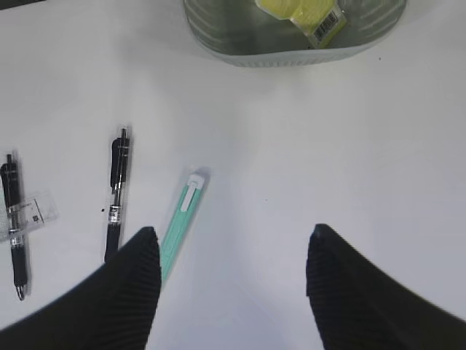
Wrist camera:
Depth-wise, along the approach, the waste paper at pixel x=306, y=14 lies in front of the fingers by 22.2 centimeters.
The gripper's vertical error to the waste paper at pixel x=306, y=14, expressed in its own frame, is 6.0 centimeters up.
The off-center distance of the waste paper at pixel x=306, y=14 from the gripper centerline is 6.8 centimeters to the right.
